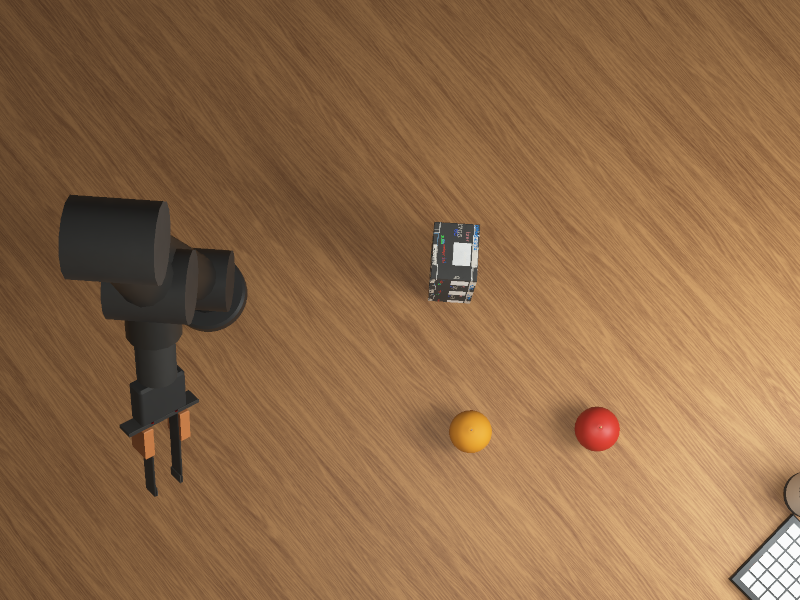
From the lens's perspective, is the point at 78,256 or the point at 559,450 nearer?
the point at 78,256

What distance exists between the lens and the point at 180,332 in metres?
1.591

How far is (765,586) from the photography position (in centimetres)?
194.6

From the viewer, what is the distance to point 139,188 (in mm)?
2053

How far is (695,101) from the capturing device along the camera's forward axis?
207.5 cm

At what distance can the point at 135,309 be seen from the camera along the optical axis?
152.4 cm

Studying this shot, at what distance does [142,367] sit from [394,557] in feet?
1.786

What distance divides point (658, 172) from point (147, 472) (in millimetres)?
871

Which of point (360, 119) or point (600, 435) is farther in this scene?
point (360, 119)

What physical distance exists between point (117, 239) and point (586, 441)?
2.787 ft

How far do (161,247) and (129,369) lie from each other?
671 millimetres

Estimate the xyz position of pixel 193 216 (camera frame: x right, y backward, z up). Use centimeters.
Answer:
(-30.4, -204.6, 12.3)

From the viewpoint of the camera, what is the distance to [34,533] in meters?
1.972

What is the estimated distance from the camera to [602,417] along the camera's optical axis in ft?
6.374

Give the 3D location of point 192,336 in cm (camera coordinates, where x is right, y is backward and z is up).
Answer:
(-30.2, -201.7, -5.3)

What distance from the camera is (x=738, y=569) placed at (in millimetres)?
1954

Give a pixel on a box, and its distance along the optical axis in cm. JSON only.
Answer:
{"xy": [453, 262], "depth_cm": 184.3}

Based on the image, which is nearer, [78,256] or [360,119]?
[78,256]
